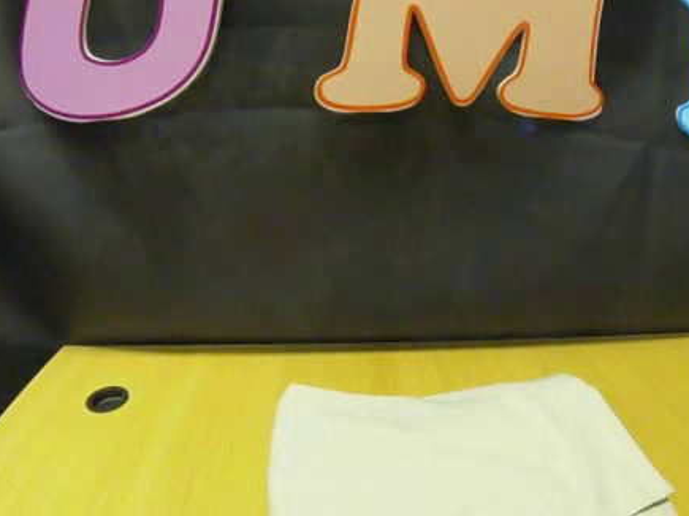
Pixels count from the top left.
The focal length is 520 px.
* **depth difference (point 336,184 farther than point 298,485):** 21 centimeters
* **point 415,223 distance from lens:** 56 centimeters
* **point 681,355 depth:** 58 centimeters
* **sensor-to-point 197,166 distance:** 53 centimeters
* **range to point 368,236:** 57 centimeters
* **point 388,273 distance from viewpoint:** 58 centimeters
